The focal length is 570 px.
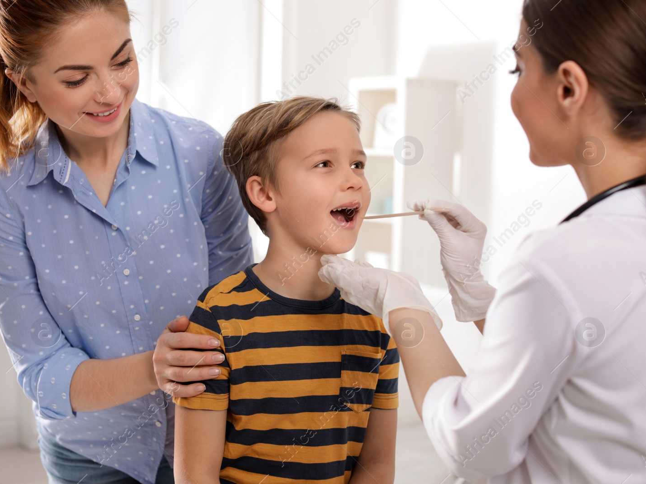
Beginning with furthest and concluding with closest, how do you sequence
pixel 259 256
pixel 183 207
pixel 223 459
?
pixel 259 256 > pixel 183 207 > pixel 223 459

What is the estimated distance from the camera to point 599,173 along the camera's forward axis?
0.79m

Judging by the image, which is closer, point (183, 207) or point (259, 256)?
point (183, 207)

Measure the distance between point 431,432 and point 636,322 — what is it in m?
0.31

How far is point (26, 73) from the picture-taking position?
3.77 ft

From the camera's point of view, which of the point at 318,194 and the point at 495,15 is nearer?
the point at 318,194

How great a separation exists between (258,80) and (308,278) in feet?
8.37

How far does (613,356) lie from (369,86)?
2.81 metres

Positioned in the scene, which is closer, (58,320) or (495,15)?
(58,320)

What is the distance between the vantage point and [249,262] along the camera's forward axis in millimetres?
1421

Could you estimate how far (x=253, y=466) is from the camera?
107 centimetres

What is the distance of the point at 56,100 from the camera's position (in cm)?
114

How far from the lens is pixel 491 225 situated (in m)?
3.10

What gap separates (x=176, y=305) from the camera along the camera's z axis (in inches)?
50.8

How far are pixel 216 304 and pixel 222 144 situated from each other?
1.38 feet

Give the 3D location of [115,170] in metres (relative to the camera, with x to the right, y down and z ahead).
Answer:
(-0.47, -0.16, 1.30)

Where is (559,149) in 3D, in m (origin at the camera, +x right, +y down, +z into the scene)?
(0.34, -0.13, 0.83)

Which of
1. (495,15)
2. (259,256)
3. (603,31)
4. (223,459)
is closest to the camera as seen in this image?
(603,31)

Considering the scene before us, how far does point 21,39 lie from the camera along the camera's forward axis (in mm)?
1103

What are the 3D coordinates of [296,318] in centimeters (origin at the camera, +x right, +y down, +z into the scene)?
(-5, 15, 113)

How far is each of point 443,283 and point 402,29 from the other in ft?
5.28

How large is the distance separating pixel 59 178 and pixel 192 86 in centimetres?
215

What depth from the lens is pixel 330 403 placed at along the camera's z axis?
110cm
